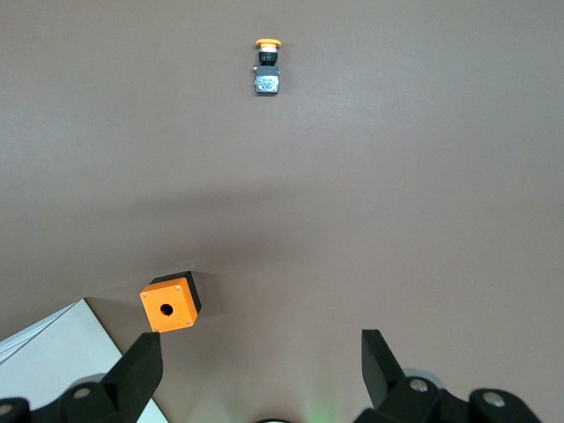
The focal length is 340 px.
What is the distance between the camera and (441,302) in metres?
0.630

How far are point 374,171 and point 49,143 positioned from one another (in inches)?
21.77

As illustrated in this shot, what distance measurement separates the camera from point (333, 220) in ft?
1.961

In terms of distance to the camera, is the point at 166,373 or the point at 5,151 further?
the point at 166,373

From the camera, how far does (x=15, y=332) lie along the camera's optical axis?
64.8cm

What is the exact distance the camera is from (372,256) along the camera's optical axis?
612mm

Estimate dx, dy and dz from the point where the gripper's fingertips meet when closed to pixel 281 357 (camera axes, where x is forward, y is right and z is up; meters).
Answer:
(0.495, 0.006, -0.220)

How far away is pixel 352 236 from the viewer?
604 mm

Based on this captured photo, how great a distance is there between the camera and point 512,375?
662 mm

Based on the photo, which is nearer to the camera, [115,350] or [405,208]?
[405,208]

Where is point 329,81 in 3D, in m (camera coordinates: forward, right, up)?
(0.548, 0.072, 0.212)

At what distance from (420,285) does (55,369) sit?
0.615 m

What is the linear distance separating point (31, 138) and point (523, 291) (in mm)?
912

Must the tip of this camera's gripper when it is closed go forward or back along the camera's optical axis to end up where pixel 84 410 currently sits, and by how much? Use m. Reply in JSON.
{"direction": "back", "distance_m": 0.067}

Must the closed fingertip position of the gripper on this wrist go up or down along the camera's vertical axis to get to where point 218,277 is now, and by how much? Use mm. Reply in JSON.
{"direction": "down", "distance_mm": 58}

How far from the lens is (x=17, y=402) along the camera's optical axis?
0.099 metres

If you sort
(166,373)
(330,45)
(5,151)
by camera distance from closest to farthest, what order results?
(330,45) < (5,151) < (166,373)

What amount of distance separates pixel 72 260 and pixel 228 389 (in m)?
0.388

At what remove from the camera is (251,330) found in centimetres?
64.6

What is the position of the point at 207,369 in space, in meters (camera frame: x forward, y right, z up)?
(0.667, -0.150, -0.308)

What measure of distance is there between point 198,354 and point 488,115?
673 mm

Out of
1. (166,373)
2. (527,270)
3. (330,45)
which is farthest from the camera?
(166,373)

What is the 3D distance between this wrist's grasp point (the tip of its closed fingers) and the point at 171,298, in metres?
0.444

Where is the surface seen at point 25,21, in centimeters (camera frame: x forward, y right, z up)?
(53.1, -40.6, 30.0)

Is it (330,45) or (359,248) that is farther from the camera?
(359,248)

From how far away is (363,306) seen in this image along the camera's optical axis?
633mm

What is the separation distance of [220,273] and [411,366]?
411 millimetres
